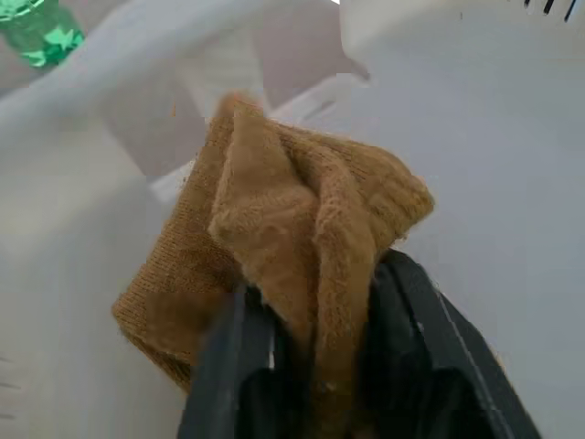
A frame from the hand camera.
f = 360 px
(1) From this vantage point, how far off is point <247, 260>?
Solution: 6.4 cm
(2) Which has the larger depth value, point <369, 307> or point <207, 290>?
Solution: point <207, 290>
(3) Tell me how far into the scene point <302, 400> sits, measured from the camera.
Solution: 6.3 cm
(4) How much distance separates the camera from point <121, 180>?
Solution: 14.3 cm
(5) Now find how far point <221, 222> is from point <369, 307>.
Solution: 3.2 cm
